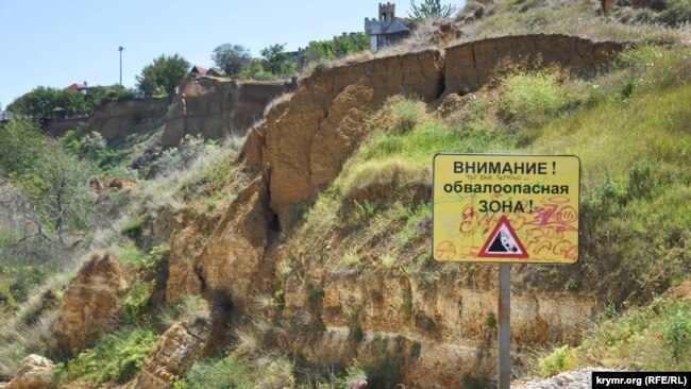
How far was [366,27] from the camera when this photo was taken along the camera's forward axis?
6406 cm

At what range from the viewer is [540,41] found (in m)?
15.3

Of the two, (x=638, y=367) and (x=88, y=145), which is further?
(x=88, y=145)

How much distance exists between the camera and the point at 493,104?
1484 cm

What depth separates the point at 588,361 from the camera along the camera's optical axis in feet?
25.6

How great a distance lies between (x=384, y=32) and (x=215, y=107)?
15.1m

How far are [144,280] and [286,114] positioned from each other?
5061 mm

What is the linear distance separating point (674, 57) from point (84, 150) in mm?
52211

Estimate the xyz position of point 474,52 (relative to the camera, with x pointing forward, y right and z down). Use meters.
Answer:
(15.89, 2.56, -2.82)

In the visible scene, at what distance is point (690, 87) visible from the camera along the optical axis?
40.2 ft

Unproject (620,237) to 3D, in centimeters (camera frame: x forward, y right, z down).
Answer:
(979, 336, 53)

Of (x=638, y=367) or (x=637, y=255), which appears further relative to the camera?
(x=637, y=255)

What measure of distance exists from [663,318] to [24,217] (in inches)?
1059

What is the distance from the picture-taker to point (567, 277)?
9.79 m

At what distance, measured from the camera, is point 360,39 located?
58.2m

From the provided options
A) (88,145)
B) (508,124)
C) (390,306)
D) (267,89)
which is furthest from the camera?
(88,145)

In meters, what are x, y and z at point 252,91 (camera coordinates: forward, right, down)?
(40.47, -4.70, -5.18)

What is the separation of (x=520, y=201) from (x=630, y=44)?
30.4 ft

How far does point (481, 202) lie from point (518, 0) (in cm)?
2313

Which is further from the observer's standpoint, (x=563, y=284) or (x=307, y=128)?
(x=307, y=128)

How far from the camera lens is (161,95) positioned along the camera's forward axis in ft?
216

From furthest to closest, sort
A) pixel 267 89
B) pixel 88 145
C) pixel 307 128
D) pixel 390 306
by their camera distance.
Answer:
pixel 88 145
pixel 267 89
pixel 307 128
pixel 390 306

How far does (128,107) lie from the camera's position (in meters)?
62.6
